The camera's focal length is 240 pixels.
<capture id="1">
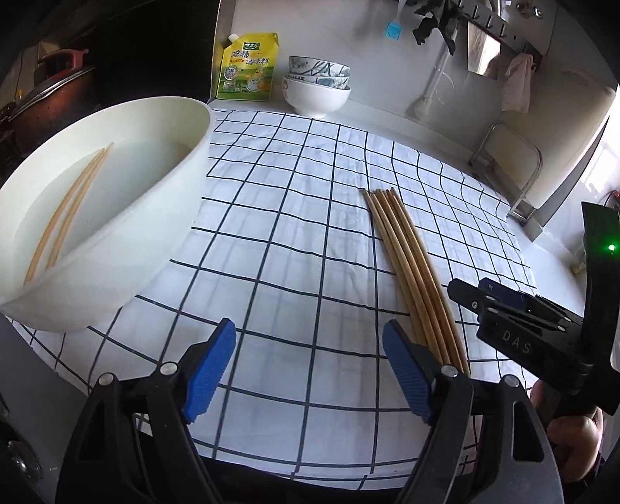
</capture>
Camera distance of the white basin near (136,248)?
10.5 centimeters or so.
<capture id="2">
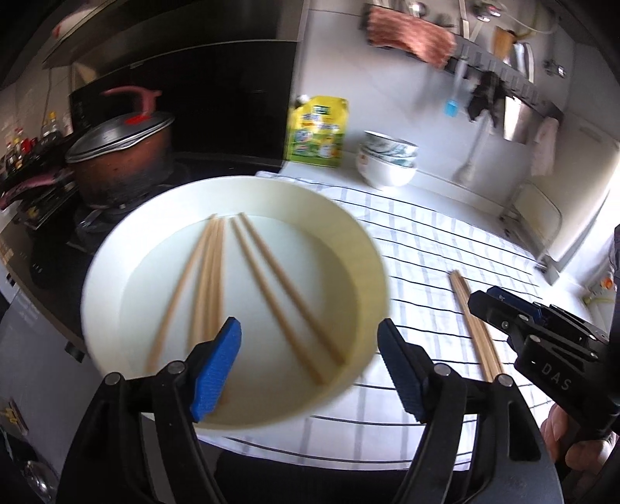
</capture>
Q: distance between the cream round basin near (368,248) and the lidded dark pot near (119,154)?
Estimated: 32.9 centimeters.
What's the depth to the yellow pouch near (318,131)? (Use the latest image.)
Around 50.4 centimeters.
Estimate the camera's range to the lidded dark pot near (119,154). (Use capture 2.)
Close to 20.9 centimeters.
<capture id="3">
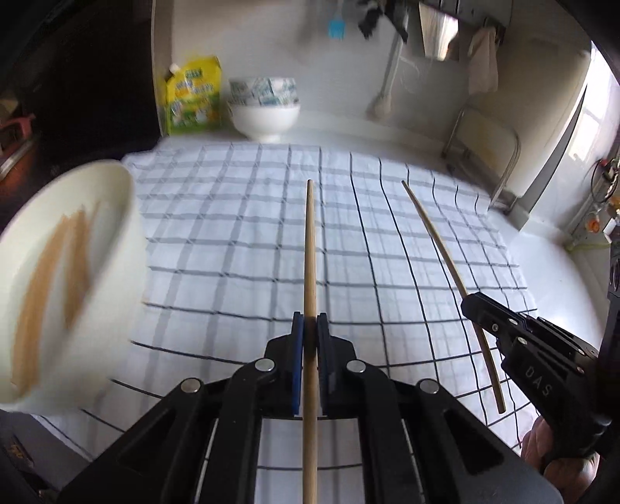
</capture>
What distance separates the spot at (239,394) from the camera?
Roughly 6.2 centimeters.
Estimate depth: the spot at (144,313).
Approximately 16.9 centimeters.
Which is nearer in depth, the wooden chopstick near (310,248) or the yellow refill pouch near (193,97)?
The wooden chopstick, it seems.
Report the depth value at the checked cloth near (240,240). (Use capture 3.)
I'd say 23.5 centimeters.
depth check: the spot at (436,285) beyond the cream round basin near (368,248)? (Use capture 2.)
yes
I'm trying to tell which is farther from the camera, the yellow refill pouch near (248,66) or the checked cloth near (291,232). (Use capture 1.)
My answer is the yellow refill pouch.
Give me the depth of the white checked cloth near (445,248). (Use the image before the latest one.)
The camera is 38.6 centimeters from the white checked cloth near (445,248).
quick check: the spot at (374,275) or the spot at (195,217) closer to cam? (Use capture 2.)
The spot at (374,275) is the nearer one.
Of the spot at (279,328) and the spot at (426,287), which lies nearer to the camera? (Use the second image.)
Going with the spot at (279,328).
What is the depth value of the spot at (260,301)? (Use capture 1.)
Depth: 16.2 centimeters.
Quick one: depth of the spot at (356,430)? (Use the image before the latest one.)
17.0 centimeters from the camera.
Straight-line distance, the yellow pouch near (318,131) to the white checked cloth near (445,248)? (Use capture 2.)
I'd say 38.3 centimeters.
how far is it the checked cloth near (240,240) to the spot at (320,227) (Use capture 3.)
~8.8 centimeters
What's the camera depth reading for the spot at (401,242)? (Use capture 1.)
Around 22.1 centimeters.
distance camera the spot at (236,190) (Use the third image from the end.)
It's 22.9 centimeters away.
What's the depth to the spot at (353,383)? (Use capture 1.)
It's about 13.9 centimeters away.
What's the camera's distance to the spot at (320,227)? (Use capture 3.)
Maybe 26.2 centimeters.
